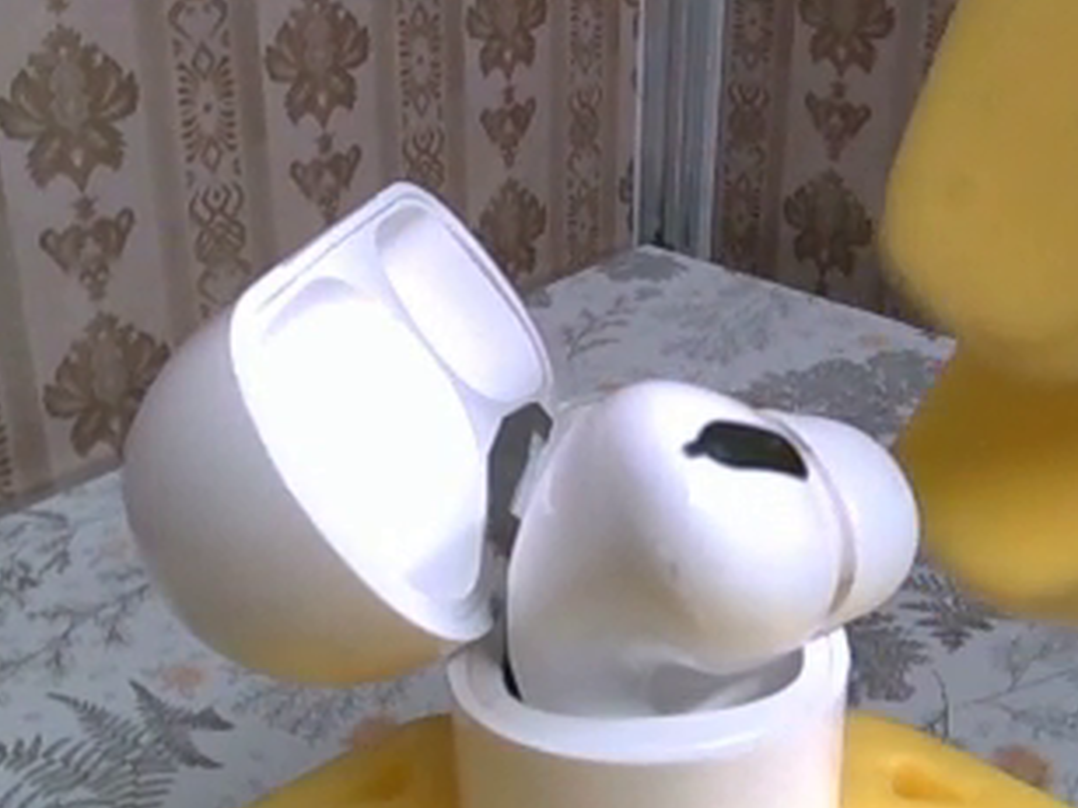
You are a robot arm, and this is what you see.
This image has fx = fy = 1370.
The picture puts the lid at a depth of 62 millimetres.
For the earbud, the width is 21 millimetres.
The lid @ (306, 459) and the earbud @ (701, 533) are 18 millimetres apart.
